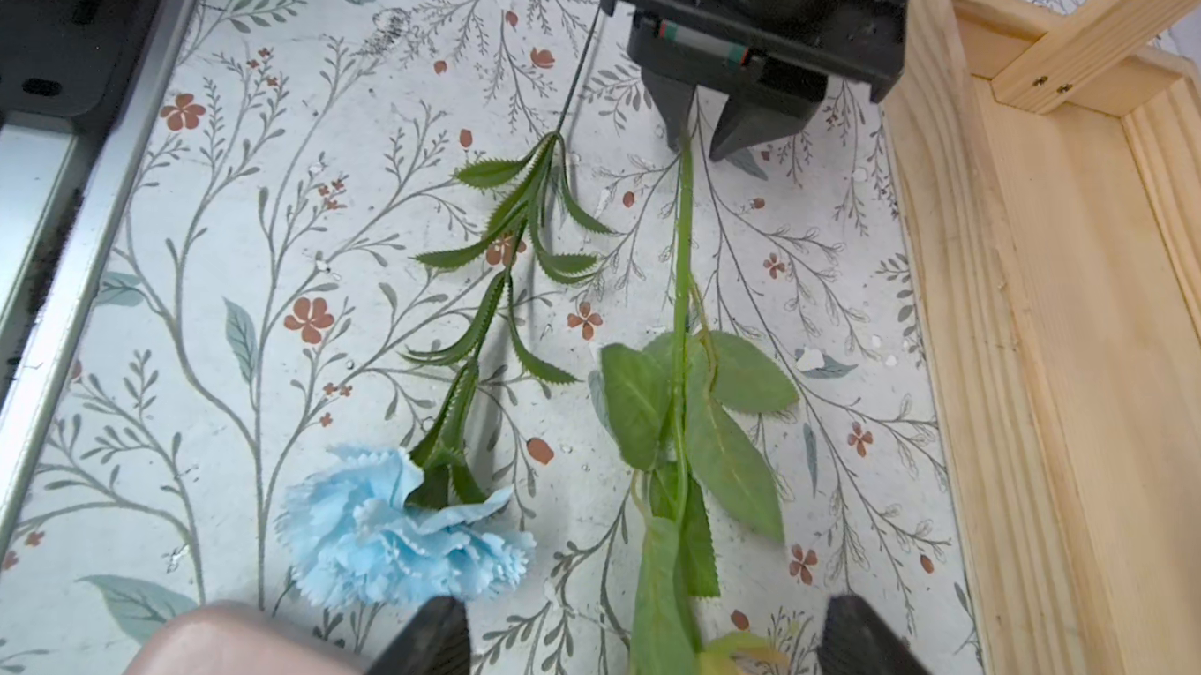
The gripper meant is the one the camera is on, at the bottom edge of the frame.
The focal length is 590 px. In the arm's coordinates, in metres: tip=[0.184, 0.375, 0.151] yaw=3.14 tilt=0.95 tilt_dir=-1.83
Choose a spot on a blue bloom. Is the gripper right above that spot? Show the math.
Blue bloom: pixel (378, 551)
Spot straight below the gripper: (519, 610)
Gap right in the image ~ -0.047 m
Gap up in the image ~ 0.014 m
Image right, in the arm's axes = (cos(yaw), sin(yaw)) = (cos(3.14), sin(3.14)) = (-1.000, 0.002)
Image up, in the arm's axes = (-sin(yaw), cos(yaw)) = (-0.002, -1.000)
Move = gap right * image right + gap up * image up = -0.047 * (-1.000, 0.002) + 0.014 * (-0.002, -1.000) = (0.047, -0.014) m
New position = tip + move = (0.184, 0.375) + (0.047, -0.014) = (0.231, 0.361) m
Distance to move = sqrt(0.047**2 + (-0.014)**2) = 0.049 m
Lined up (within 0.02 m)? 0.049 >= 0.02, so no
